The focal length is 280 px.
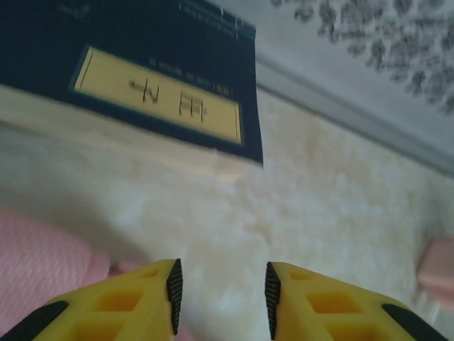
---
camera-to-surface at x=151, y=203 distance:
0.18 m
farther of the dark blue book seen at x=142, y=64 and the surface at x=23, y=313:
the dark blue book seen at x=142, y=64
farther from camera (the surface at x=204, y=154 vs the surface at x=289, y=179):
the surface at x=289, y=179
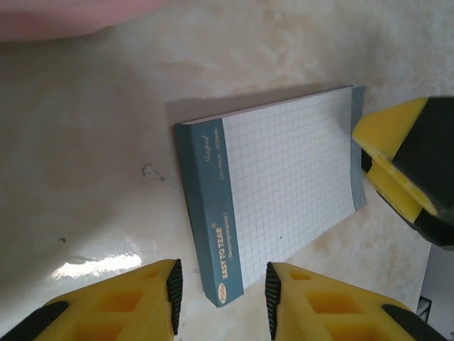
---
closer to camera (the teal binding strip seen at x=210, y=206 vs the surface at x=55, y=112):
the surface at x=55, y=112
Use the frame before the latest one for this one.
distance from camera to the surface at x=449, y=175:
0.36 m
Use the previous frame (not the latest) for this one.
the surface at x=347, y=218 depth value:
0.26 m
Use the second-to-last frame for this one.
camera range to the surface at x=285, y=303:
0.07 m
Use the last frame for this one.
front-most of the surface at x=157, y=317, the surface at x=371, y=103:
the surface at x=157, y=317
